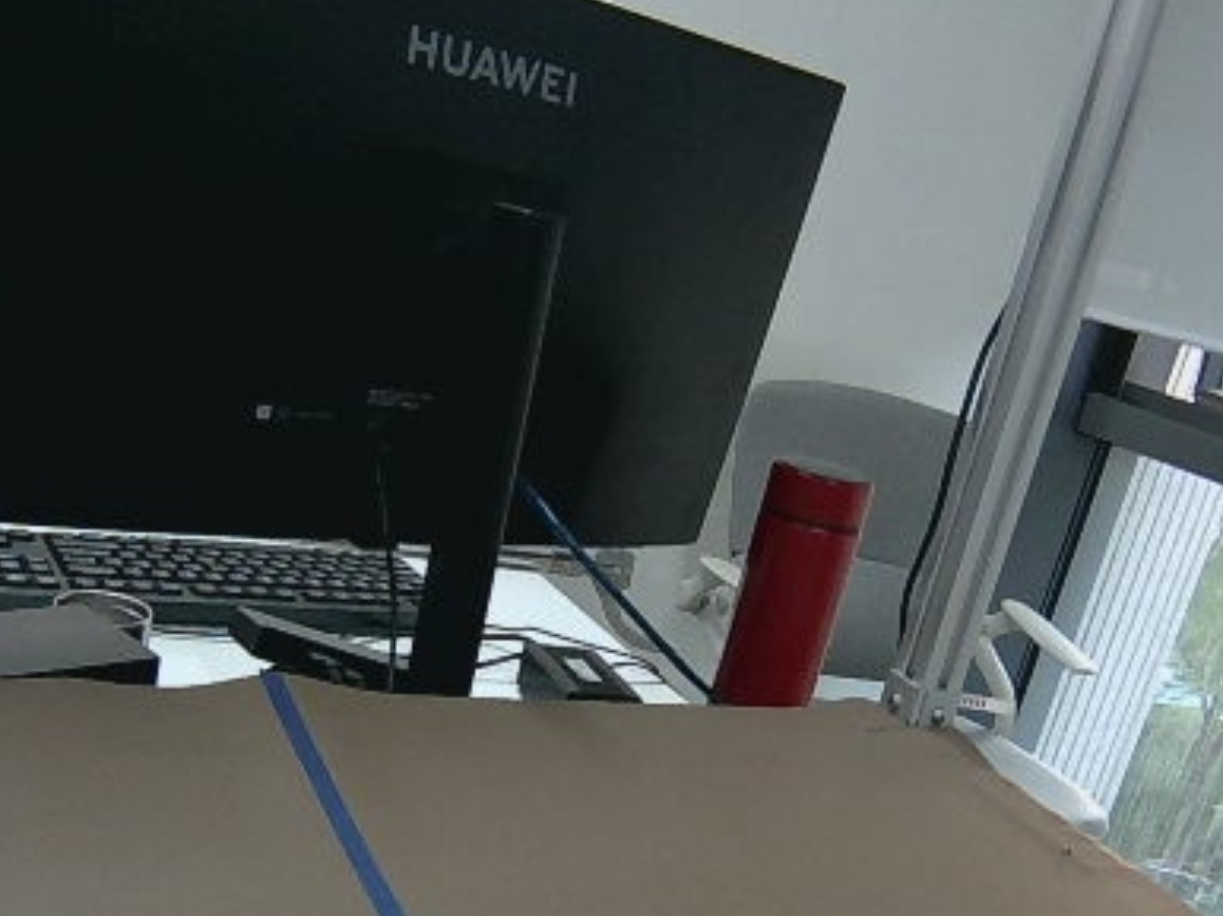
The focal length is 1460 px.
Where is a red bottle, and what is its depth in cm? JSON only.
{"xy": [809, 515], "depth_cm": 85.0}
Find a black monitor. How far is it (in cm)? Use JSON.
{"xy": [232, 125], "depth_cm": 69.1}
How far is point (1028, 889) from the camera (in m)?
0.67
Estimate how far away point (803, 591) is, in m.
0.86
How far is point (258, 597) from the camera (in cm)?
101.3
